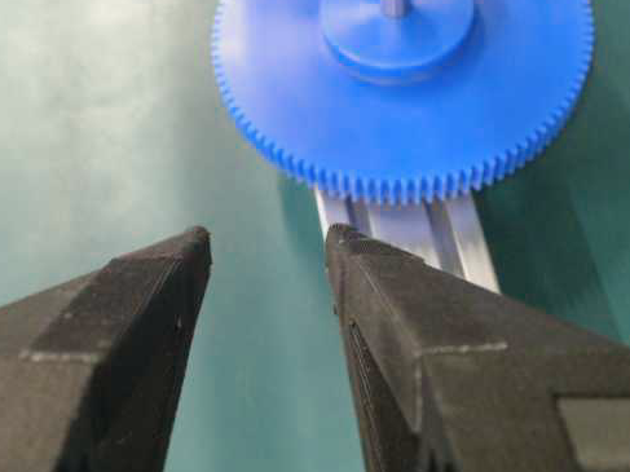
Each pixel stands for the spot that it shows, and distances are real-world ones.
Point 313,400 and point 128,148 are fifteen centimetres apart.
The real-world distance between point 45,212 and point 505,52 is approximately twenty-one centimetres.
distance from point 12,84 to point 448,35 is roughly twenty-two centimetres
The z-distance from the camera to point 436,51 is thirty-two centimetres.
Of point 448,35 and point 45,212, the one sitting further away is point 45,212.
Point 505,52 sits thirty-two centimetres from the camera.
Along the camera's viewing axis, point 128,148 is thirty-eight centimetres out.
